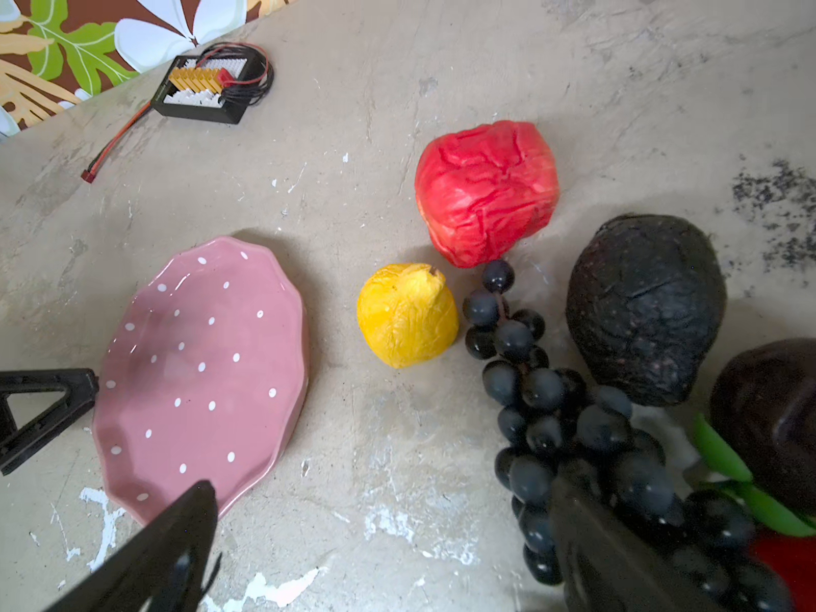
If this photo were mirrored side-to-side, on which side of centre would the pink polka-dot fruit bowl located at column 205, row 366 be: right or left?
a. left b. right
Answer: b.
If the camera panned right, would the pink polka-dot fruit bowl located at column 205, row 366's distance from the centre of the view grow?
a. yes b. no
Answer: a.
